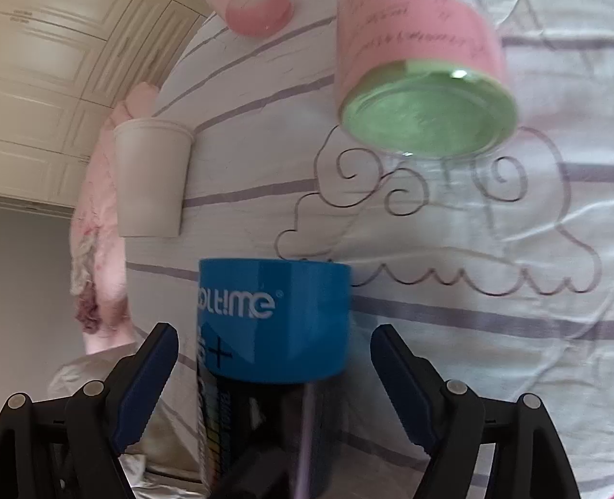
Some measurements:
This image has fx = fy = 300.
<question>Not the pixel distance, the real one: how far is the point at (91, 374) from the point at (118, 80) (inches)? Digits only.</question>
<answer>65.1</answer>
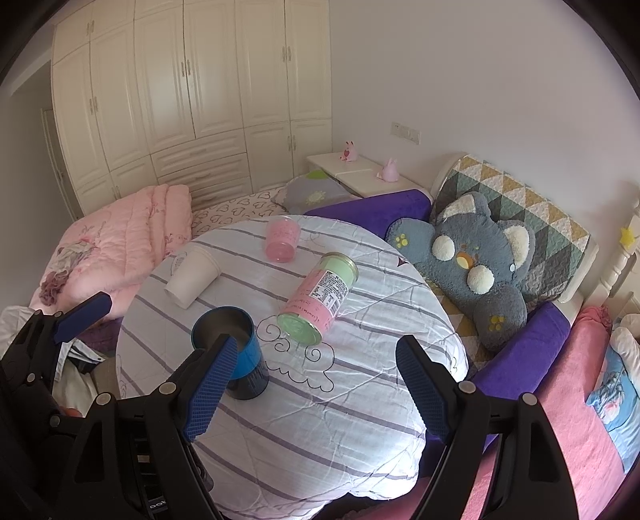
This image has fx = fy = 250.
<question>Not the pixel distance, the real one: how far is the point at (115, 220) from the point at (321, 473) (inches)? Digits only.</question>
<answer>56.1</answer>
